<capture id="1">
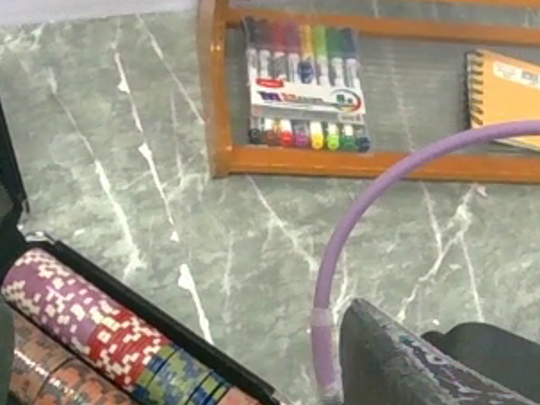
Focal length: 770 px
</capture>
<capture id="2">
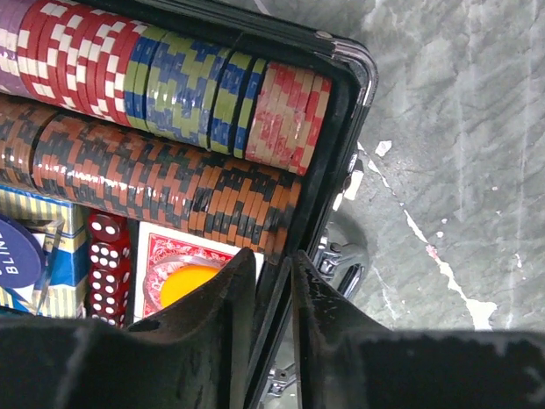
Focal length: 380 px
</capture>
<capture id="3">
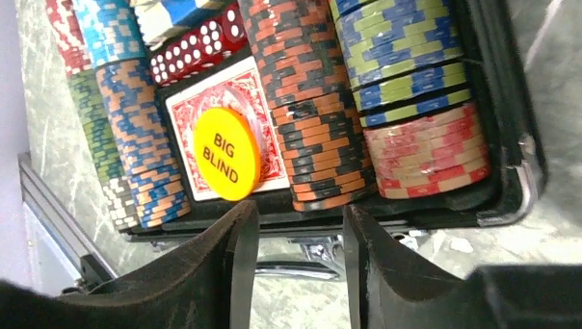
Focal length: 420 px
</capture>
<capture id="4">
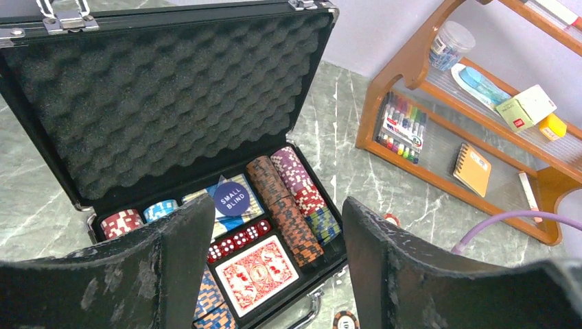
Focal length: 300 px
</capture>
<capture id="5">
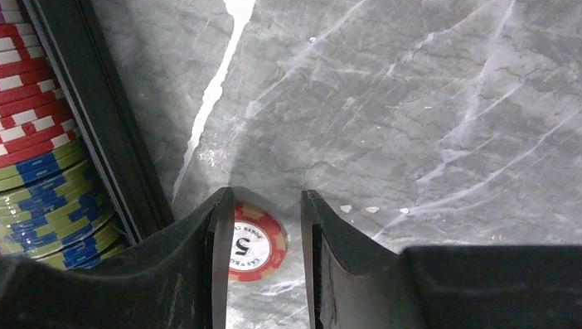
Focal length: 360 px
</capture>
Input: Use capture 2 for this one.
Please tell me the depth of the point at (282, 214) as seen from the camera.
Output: approximately 157 millimetres
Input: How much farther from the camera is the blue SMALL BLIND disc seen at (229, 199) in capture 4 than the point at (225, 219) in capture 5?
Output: 267 millimetres
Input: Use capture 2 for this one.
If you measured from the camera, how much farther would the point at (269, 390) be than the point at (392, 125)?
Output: approximately 62 millimetres
